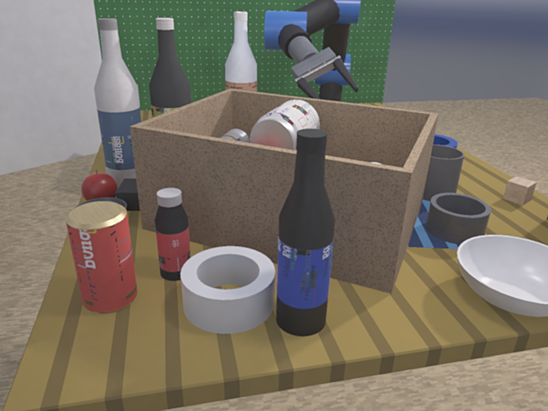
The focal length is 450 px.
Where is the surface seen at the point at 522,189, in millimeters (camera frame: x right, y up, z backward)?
(458, 30, -837)

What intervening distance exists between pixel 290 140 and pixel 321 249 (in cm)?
29.5

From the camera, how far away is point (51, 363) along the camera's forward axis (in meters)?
0.47

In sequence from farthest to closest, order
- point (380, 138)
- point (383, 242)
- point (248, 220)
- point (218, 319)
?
point (380, 138), point (248, 220), point (383, 242), point (218, 319)

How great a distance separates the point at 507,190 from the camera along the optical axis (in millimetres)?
859

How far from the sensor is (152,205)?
70.5 centimetres

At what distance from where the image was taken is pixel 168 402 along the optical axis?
1.493 ft

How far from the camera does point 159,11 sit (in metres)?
1.30

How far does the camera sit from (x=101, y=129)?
0.83m

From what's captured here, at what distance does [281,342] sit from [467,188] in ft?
1.91

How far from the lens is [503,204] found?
2.785 ft

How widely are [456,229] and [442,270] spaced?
9.1 centimetres

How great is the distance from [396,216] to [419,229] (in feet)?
0.75

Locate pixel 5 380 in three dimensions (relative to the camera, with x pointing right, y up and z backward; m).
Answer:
(-0.961, -0.627, -1.630)

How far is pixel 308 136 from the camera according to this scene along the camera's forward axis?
0.43 meters

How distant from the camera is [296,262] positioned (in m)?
0.48

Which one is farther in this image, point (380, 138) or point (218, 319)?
point (380, 138)

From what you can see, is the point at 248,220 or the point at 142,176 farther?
the point at 142,176

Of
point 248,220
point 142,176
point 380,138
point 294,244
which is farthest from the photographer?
point 380,138

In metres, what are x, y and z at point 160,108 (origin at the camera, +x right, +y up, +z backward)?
(-0.210, 0.179, -0.842)

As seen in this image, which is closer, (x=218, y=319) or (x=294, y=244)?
(x=294, y=244)

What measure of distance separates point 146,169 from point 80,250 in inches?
8.03

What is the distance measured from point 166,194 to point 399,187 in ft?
0.94
